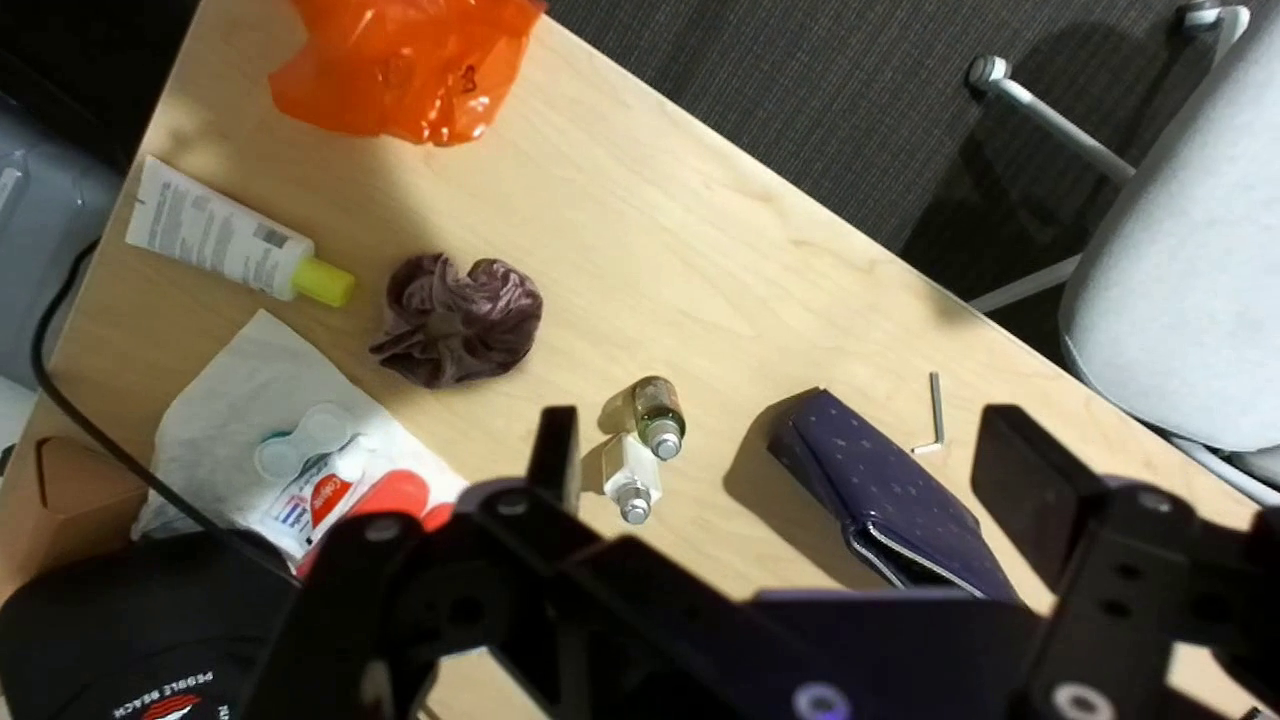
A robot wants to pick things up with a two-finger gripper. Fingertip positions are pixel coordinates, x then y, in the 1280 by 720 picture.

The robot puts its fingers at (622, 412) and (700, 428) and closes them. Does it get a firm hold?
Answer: Yes

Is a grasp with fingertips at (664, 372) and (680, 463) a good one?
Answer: Yes

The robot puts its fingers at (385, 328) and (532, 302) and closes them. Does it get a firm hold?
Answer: No

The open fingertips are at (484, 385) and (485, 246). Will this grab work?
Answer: Yes

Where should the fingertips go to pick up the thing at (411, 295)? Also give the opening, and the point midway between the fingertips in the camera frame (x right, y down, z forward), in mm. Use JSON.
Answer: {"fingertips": [[445, 242], [472, 383]], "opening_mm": 90, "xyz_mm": [-112, -29, 446]}

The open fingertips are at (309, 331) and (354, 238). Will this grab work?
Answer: No

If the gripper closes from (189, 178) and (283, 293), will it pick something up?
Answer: No

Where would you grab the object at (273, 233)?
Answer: [[237, 292], [258, 189]]

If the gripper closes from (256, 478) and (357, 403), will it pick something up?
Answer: Yes

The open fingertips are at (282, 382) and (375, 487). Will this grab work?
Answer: No

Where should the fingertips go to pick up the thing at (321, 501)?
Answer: [[273, 410], [366, 512]]

